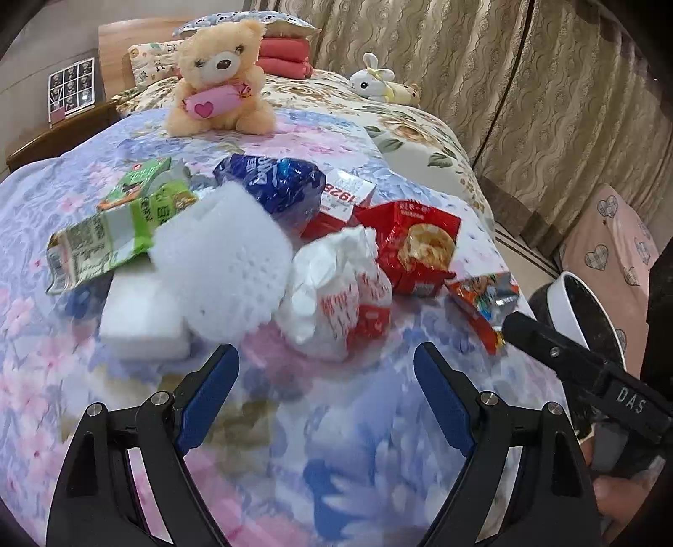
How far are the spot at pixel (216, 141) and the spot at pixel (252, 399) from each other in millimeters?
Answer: 348 mm
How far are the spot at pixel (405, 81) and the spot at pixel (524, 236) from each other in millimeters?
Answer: 1355 mm
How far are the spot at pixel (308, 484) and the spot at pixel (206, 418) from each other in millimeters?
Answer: 63 mm
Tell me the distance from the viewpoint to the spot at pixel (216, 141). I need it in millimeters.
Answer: 318 mm
